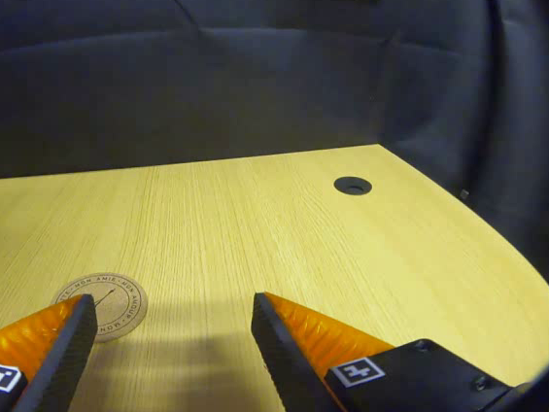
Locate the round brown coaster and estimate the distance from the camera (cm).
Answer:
(104, 305), 23.8 cm
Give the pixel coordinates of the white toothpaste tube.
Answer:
Not in view.
